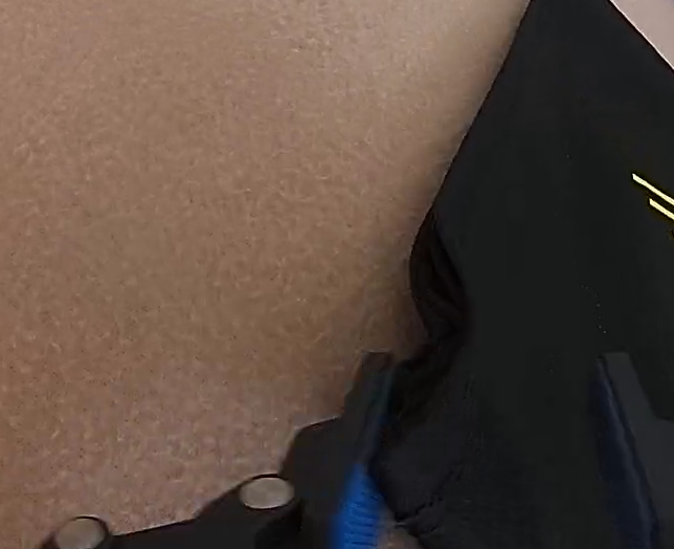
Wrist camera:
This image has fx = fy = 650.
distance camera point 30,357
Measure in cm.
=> 10.5 centimetres
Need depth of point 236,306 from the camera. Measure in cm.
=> 12.6 centimetres
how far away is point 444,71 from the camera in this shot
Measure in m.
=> 0.174 metres
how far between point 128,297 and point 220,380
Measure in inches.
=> 0.9 inches
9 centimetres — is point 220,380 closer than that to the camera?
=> No
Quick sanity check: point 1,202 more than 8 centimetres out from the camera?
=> Yes
